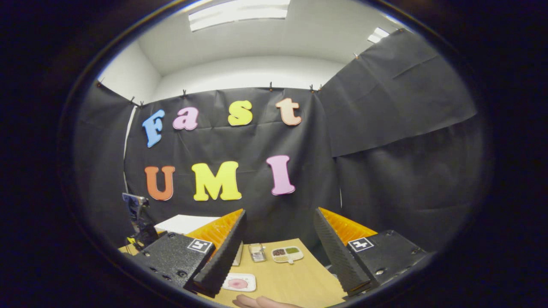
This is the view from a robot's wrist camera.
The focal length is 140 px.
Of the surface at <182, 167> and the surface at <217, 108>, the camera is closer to the surface at <182, 167>.
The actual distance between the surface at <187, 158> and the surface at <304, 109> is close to 104.4 cm.
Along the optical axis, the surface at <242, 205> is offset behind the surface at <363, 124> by 13.7 cm.
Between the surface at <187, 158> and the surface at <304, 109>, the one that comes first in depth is the surface at <187, 158>.
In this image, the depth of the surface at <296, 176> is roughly 96.4 cm.
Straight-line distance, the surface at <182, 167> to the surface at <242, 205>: 54.6 cm.
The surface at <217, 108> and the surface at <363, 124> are 109.1 cm apart.
